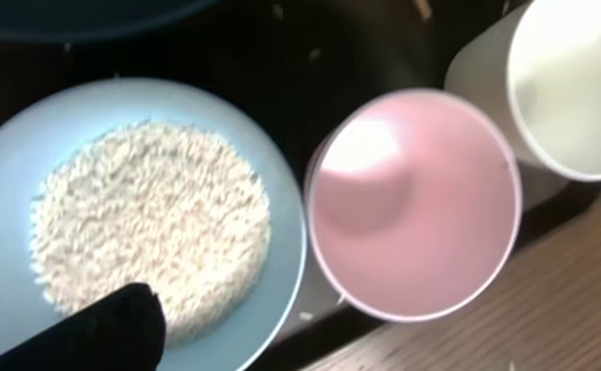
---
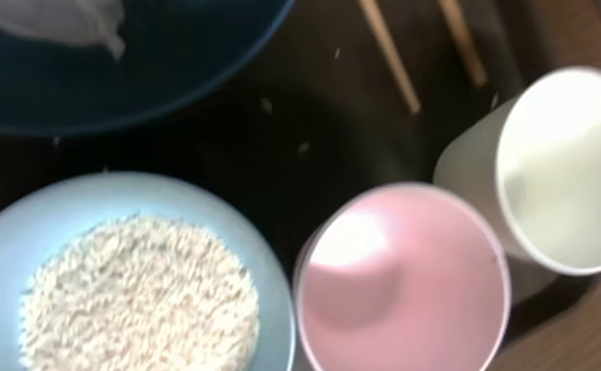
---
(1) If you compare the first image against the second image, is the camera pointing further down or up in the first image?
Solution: down
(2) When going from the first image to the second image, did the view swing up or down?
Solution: up
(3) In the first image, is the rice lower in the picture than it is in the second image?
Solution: no
